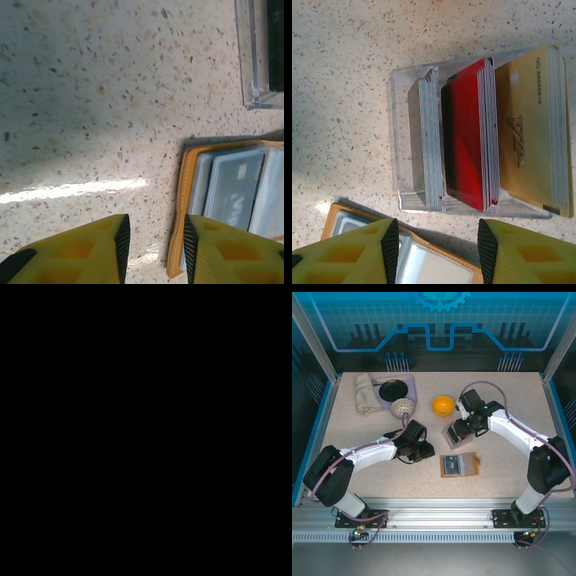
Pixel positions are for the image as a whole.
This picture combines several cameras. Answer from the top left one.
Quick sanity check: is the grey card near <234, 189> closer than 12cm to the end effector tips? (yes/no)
Yes.
